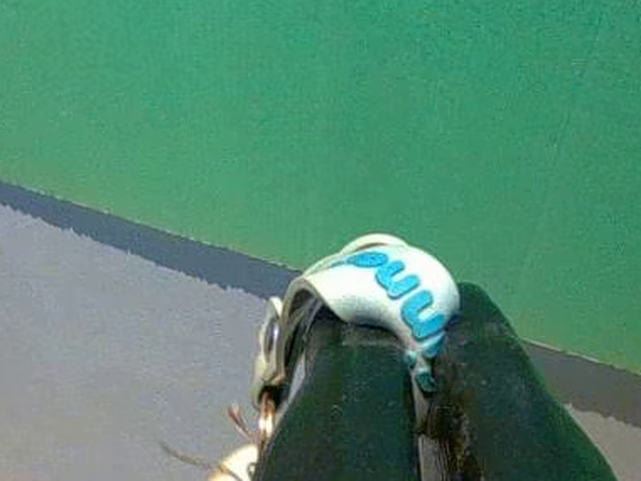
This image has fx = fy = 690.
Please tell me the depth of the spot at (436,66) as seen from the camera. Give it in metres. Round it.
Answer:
The camera sees the spot at (436,66) at a depth of 0.22 m.
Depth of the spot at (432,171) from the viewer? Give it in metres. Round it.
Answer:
Seen from the camera, the spot at (432,171) lies at a depth of 0.24 m.
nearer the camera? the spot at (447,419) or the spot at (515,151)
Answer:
Of the spot at (515,151) and the spot at (447,419), the one nearer the lens is the spot at (447,419).
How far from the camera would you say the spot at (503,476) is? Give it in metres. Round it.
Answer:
The distance from the camera to the spot at (503,476) is 0.06 m.
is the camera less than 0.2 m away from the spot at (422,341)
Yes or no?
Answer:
Yes.
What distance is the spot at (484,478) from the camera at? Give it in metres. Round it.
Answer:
The spot at (484,478) appears at a camera distance of 0.06 m.
